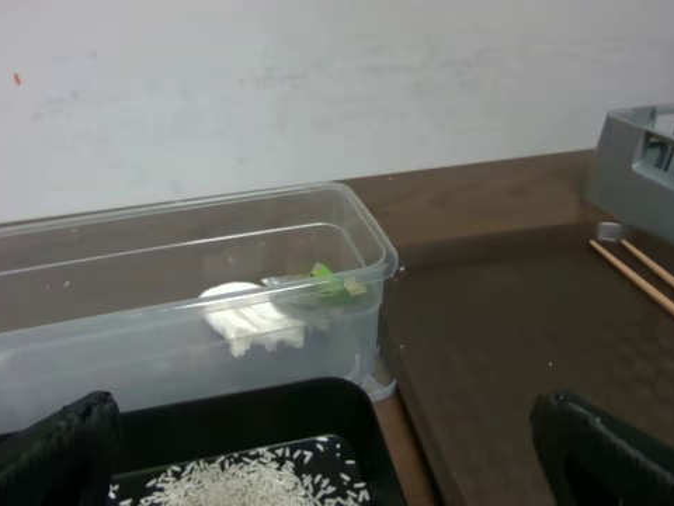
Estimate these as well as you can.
distance camera to the spot at pixel (x=591, y=332) - 14 inches
which farther the black tray at (x=239, y=408) or the spot at pixel (x=534, y=318) - the spot at pixel (x=534, y=318)
the green-and-yellow wrapper at (x=333, y=281) depth from viewpoint - 10 inches
range to the white tissue at (x=252, y=322) - 10 inches
the spot at pixel (x=598, y=305) depth estimate - 15 inches
the spot at pixel (x=308, y=420) observed depth - 11 inches
